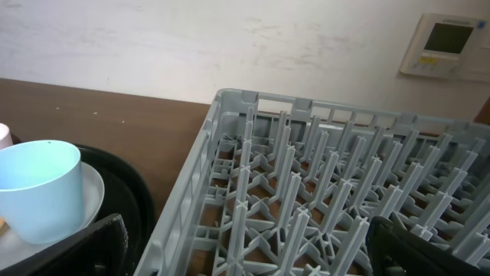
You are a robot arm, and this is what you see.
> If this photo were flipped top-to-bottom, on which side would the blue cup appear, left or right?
left
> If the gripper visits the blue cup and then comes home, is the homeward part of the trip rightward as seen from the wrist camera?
yes
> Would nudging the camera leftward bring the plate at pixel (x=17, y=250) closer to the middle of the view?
yes
